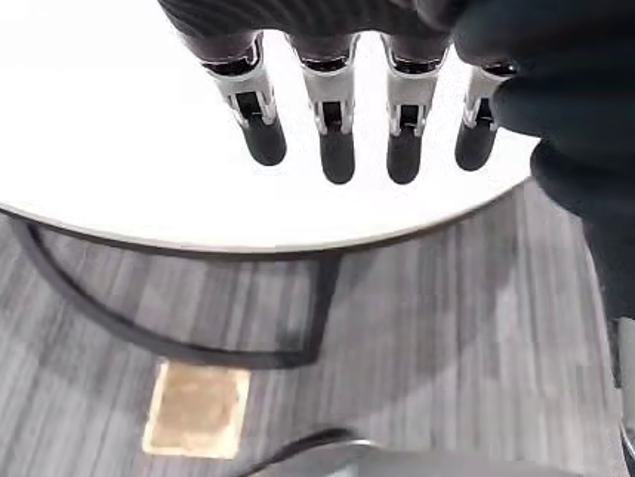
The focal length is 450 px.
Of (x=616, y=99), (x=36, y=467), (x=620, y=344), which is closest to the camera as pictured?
(x=616, y=99)

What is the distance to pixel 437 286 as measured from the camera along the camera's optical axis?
70.9 centimetres

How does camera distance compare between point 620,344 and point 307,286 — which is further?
point 307,286

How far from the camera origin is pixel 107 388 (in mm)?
643

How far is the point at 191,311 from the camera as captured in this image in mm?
689

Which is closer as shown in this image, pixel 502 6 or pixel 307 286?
pixel 502 6

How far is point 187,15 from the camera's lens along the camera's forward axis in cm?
9.3

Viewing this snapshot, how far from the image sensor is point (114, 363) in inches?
25.93

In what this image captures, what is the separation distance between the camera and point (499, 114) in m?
0.074

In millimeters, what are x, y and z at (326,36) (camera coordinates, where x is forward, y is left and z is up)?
(93, -2, 39)

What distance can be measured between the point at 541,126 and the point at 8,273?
815 mm

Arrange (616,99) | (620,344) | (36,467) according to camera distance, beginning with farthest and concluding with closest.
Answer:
(36,467) > (620,344) > (616,99)

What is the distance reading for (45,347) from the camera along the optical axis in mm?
671

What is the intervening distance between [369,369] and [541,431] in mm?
273

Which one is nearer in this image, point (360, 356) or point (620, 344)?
point (620, 344)

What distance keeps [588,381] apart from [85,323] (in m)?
0.760

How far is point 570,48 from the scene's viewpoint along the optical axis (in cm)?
5.6

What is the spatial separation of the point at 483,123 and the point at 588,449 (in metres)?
0.646

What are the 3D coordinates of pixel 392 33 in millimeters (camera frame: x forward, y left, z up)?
(94, -16, 41)

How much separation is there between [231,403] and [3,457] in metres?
0.282

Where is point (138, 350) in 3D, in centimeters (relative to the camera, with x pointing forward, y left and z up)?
(66.5, 25.0, -16.0)

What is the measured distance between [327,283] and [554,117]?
0.652 m

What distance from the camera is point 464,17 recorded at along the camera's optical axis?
0.063 meters
